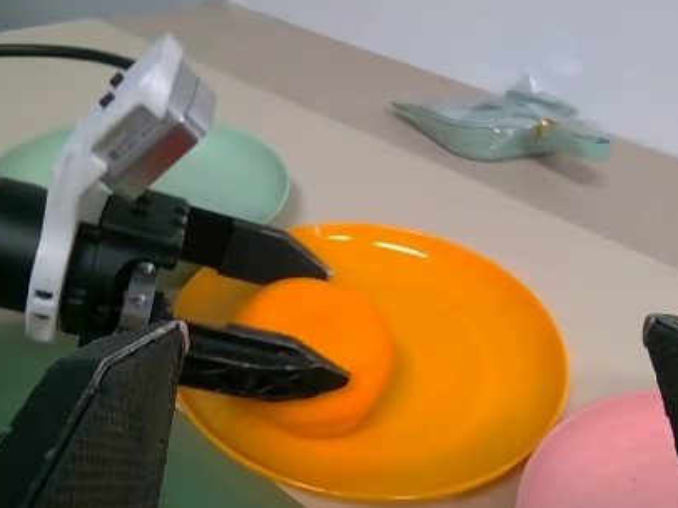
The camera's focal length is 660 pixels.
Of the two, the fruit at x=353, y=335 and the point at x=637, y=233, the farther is the point at x=637, y=233.
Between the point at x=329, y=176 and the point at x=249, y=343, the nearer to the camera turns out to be the point at x=249, y=343.
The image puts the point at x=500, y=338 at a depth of 34 cm.
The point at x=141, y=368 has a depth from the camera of 8 cm.
